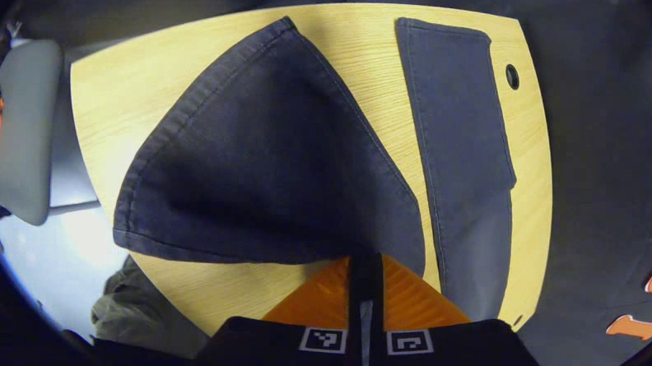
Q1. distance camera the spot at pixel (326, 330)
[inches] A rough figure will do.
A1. 3 in

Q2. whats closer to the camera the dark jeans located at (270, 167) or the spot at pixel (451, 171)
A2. the dark jeans located at (270, 167)

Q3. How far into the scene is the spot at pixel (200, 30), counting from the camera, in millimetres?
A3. 190 mm

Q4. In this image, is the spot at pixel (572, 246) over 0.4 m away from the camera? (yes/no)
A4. yes

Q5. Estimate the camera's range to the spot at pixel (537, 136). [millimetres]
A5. 481 mm

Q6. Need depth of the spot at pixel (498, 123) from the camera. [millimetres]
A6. 380 mm

